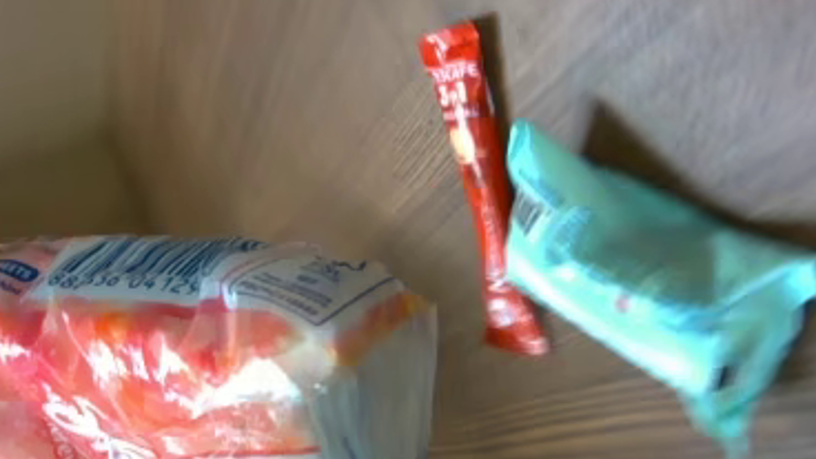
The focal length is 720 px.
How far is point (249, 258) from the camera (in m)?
0.084
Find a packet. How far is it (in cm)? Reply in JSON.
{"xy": [688, 291], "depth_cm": 22.0}
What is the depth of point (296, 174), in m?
0.514
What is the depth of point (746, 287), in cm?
20.9
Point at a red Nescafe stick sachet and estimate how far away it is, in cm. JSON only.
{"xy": [451, 60], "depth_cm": 31.1}
